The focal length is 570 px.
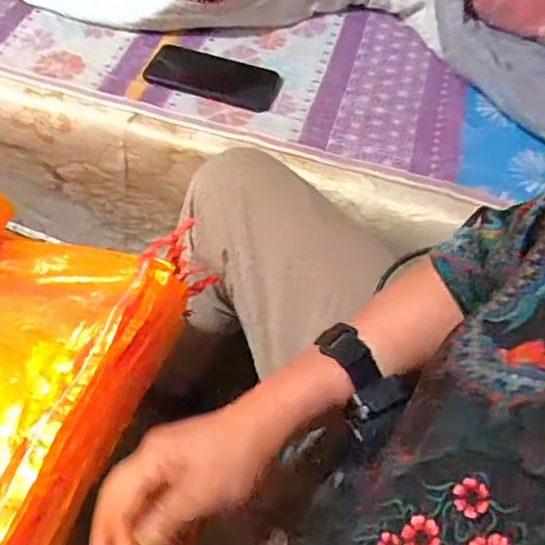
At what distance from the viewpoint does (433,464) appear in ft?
0.831

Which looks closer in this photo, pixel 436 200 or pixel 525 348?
pixel 525 348

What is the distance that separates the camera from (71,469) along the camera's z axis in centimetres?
44.5

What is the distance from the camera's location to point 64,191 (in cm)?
75.2

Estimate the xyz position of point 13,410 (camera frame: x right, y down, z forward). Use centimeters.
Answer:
(-20.0, 10.6, 42.5)

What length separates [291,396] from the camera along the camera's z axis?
0.377 meters

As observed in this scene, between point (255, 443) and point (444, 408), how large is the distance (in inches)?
5.33

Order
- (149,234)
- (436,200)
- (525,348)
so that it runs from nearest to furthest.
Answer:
(525,348), (436,200), (149,234)

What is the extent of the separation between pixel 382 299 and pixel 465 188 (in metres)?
0.275

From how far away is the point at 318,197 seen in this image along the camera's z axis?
23.49 inches

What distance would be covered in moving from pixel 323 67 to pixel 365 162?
16.0cm

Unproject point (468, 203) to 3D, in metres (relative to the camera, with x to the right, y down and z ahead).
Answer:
(0.202, -0.076, 0.636)

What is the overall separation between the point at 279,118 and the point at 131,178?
199 mm

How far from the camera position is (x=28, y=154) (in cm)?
70.5

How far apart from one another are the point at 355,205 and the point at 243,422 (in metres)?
0.336

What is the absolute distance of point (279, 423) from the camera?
14.50 inches

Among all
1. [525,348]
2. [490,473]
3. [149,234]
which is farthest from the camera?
[149,234]

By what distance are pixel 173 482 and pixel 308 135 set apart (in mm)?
426

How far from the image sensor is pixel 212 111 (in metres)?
0.659

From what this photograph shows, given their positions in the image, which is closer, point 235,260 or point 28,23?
point 235,260

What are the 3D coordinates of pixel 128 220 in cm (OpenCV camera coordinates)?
(-20.0, -7.2, 76.7)

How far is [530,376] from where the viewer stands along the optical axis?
0.248 m

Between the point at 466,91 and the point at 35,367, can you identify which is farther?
the point at 466,91
